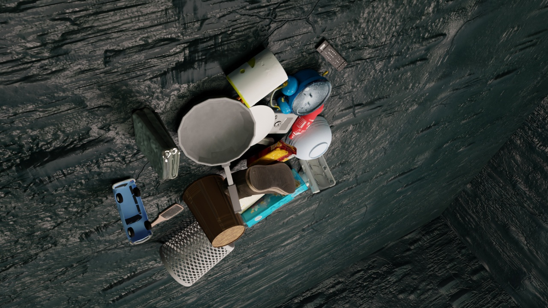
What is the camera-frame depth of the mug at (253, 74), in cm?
83.5
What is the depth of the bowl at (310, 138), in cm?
117.8
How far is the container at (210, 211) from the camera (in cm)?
109.8
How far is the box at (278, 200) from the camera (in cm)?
129.8
